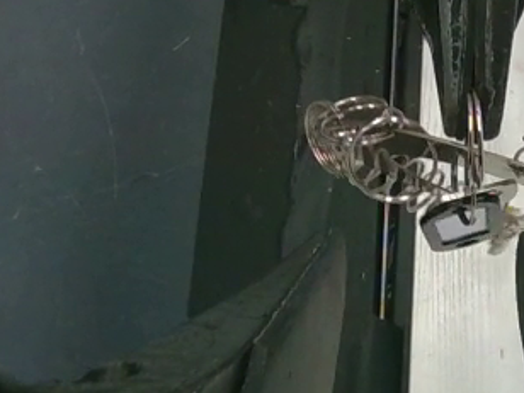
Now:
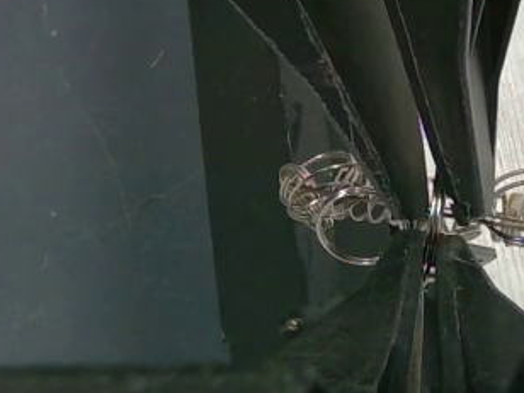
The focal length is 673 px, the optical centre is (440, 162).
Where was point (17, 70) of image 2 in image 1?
[35, 22]
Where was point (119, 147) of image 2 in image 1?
[123, 118]
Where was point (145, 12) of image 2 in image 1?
out of view
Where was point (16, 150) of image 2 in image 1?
[13, 98]
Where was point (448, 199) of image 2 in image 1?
moved
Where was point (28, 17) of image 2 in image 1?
out of view
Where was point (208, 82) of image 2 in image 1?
[227, 77]
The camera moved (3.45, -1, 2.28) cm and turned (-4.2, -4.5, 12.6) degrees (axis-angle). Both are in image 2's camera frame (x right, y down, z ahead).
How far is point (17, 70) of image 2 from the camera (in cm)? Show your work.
Same point in image 1: (35, 22)
Lens distortion: too large to triangulate
Depth ~ 55.4 cm
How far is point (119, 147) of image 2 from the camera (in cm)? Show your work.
Same point in image 1: (123, 118)
Lens distortion: small
Without the rotation = (123, 118) rotated by (4.2, 4.5, -12.6) degrees = (177, 134)
Parallax in x = 177 - 119 = 58 px
Pixels from centre = 177 - 440 = -263 px
Depth = (focal length * move right - pixels from centre * move ahead) / parallax = (673 * 3.45 - (-263) * 2.28) / 58 = (2321.85 - (-599.64)) / 58 = 2921.49 / 58 = 50.4 cm
